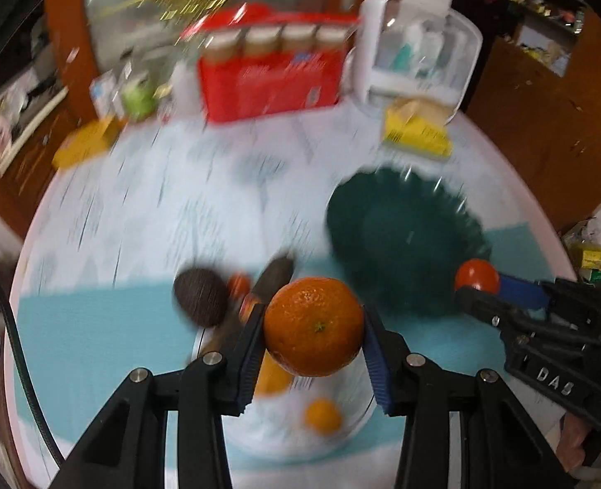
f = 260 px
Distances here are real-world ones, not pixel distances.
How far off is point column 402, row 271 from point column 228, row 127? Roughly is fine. Approximately 0.40 metres.
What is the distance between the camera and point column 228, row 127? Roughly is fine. Approximately 0.45 metres.
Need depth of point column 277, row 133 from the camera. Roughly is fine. Approximately 0.44 metres.
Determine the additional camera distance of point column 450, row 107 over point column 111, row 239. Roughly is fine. Approximately 0.05 metres.
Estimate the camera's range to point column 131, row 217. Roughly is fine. Approximately 0.33 metres.
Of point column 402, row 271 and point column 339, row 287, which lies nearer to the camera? Point column 339, row 287.
